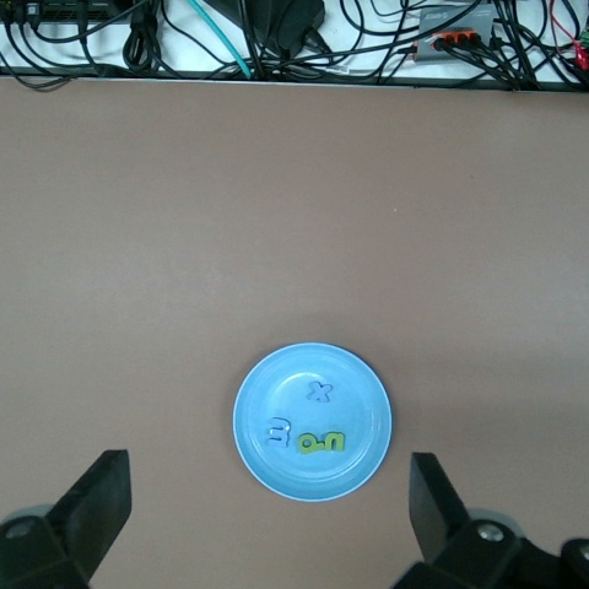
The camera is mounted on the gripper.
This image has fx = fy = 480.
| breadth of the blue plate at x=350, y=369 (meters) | 0.201 |
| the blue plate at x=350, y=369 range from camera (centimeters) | 61.5 |
